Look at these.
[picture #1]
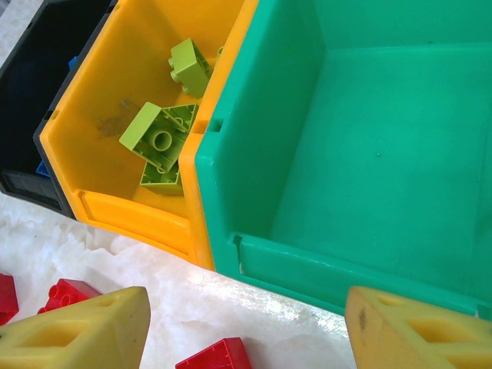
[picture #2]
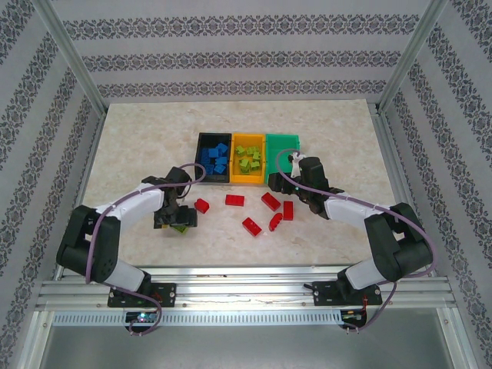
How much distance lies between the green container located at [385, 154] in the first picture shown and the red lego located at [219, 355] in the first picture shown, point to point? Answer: 14 centimetres
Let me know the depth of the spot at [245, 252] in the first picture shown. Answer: 14 centimetres
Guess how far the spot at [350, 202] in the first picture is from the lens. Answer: 17 centimetres
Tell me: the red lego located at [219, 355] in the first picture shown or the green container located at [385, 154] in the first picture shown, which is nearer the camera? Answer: The red lego
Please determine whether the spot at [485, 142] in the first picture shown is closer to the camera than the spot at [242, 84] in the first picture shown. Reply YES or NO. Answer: NO
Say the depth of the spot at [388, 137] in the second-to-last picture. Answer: 17 centimetres
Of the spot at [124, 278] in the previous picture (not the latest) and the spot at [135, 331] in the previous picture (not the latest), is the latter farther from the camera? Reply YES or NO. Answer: NO
